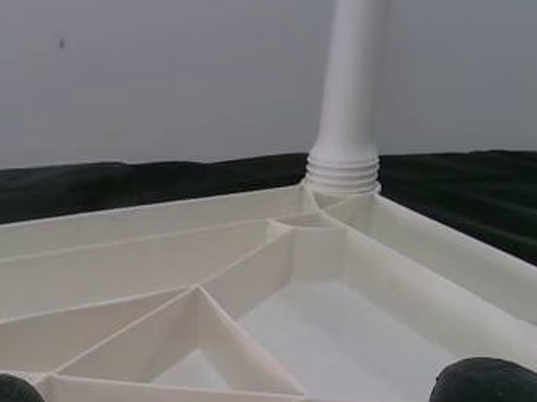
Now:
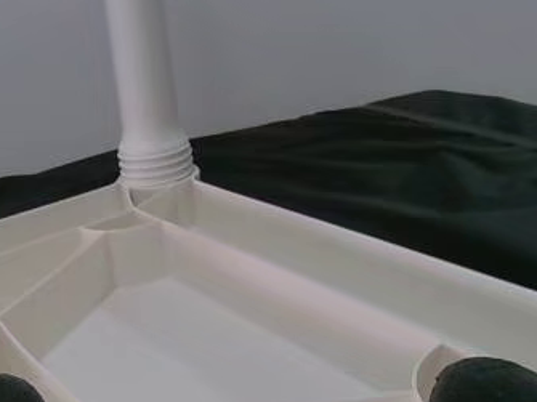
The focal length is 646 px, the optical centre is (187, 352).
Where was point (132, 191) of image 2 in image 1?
[317, 194]
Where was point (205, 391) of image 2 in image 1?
[380, 387]
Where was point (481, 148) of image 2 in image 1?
out of view
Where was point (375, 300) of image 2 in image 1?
out of view
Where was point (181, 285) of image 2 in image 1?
[356, 289]
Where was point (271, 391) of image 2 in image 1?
hidden
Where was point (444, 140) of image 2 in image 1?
out of view
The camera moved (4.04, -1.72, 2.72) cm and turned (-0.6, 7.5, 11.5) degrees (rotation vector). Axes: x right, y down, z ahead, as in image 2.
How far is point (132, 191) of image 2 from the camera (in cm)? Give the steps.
Match in image 1: (317, 194)
Lens distortion: small
Corrected for the turn = (317, 194) rotated by (0.6, -7.5, -11.5) degrees = (197, 175)
Parallax in x = 197 - 132 = 65 px
Pixels from centre = 197 - 187 = 10 px
Depth = (focal length * move right - pixels from centre * move ahead) / parallax = (646 * 4.04 - 10 * 2.72) / 65 = (2609.84 - 27.2) / 65 = 2582.64 / 65 = 39.7 cm
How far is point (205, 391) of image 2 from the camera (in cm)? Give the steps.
Match in image 1: (380, 387)
Lens distortion: small
Corrected for the turn = (380, 387) rotated by (0.6, -7.5, -11.5) degrees = (294, 350)
Parallax in x = 294 - 205 = 89 px
Pixels from centre = 294 - 187 = 107 px
Depth = (focal length * move right - pixels from centre * move ahead) / parallax = (646 * 4.04 - 107 * 2.72) / 89 = (2609.84 - 291.04) / 89 = 2318.8 / 89 = 26.1 cm
